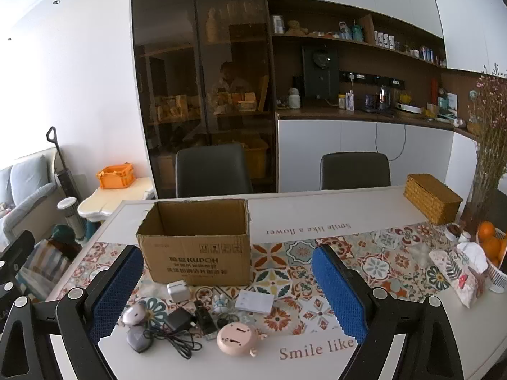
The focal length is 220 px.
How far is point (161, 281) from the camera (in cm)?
47.8
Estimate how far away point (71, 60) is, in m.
1.413
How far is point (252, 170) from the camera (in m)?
1.499
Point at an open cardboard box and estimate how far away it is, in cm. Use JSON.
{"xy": [197, 255], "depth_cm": 42.4}
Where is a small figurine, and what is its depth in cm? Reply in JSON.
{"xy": [221, 303], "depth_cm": 40.1}
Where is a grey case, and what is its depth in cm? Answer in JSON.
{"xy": [139, 339], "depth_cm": 31.7}
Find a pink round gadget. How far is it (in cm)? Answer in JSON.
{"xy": [237, 338], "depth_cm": 31.7}
